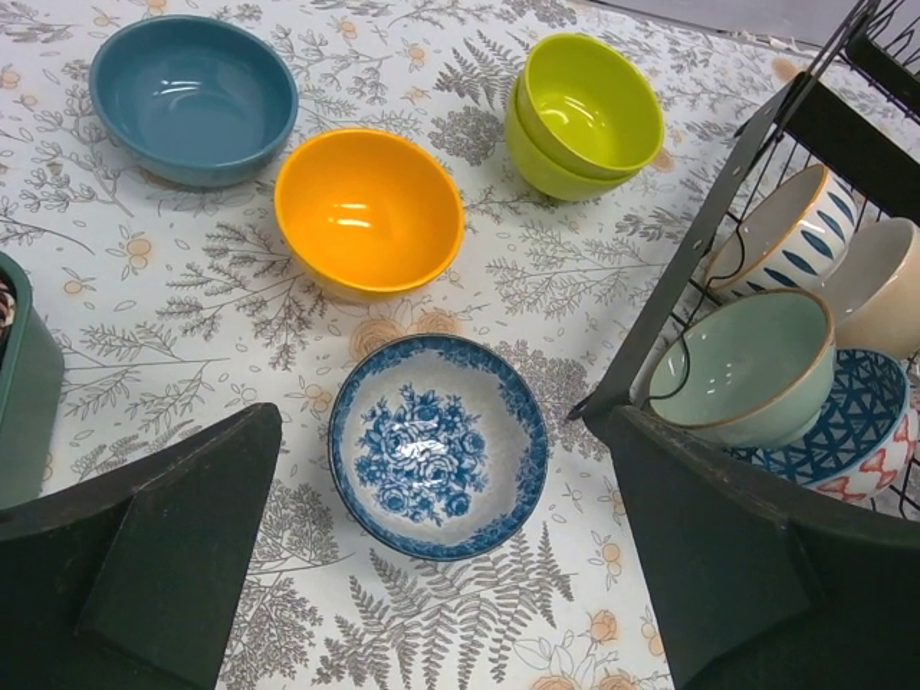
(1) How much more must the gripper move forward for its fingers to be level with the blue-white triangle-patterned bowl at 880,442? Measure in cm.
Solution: 7 cm
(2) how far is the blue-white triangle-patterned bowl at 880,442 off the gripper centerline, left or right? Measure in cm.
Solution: right: 24 cm
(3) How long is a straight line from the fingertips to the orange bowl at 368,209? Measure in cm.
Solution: 25 cm
